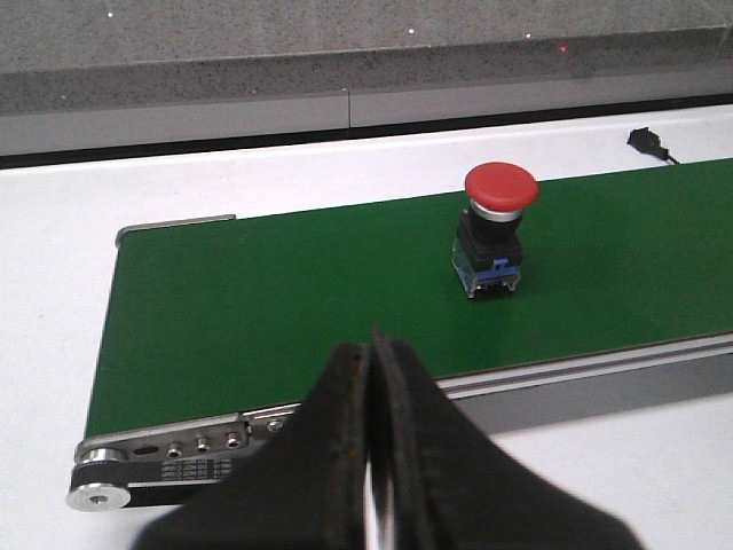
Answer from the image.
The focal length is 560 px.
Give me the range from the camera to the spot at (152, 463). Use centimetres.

about 27.1 centimetres

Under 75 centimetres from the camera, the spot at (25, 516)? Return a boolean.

true

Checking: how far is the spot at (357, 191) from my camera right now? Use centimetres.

about 51.9 centimetres

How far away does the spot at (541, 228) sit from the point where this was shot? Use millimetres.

about 381 millimetres

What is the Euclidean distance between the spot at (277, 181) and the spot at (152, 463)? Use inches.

about 12.1 inches

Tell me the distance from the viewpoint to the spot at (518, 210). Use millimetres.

about 282 millimetres

